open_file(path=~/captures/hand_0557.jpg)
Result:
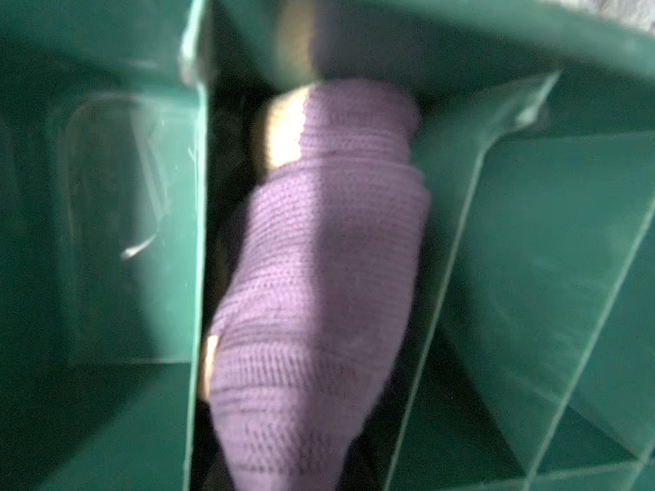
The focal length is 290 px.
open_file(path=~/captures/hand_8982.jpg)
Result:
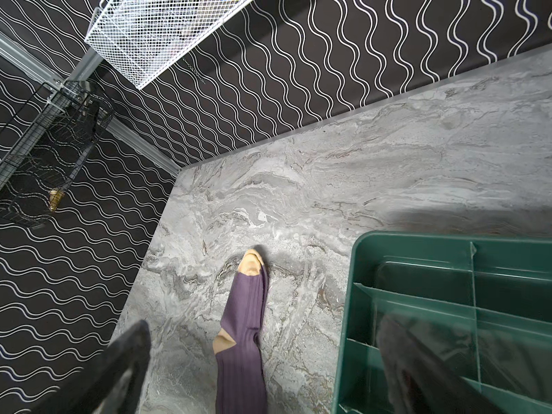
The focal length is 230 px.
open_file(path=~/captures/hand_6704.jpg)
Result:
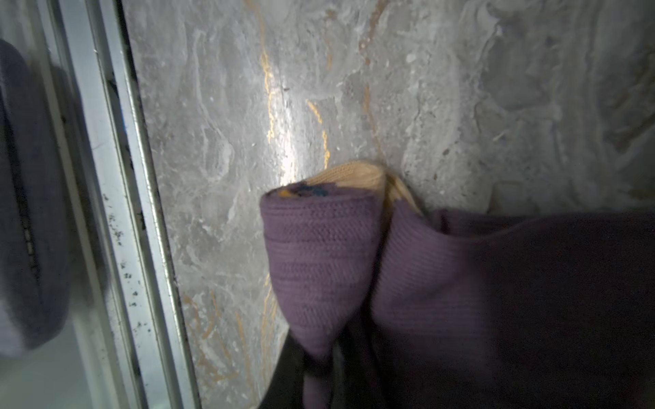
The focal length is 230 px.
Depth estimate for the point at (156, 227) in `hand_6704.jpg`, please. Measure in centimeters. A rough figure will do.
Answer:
13 cm
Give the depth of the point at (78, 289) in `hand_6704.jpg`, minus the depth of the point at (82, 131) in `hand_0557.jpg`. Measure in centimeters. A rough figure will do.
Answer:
5 cm
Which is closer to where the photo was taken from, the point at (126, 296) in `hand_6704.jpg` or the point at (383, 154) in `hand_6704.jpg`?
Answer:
the point at (383, 154) in `hand_6704.jpg`
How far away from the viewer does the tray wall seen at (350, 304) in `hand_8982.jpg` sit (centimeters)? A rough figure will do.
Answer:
28 cm
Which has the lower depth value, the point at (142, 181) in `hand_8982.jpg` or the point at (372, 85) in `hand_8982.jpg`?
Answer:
the point at (372, 85) in `hand_8982.jpg`
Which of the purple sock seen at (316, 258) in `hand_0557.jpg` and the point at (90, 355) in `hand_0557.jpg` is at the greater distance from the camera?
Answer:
the point at (90, 355) in `hand_0557.jpg`
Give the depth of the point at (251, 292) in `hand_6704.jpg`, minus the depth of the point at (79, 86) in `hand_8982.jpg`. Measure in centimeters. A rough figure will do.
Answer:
-45 cm
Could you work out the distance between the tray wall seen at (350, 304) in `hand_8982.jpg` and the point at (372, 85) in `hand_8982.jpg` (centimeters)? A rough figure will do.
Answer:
43 cm
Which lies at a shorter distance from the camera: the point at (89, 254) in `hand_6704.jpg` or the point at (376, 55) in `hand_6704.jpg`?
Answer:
the point at (376, 55) in `hand_6704.jpg`
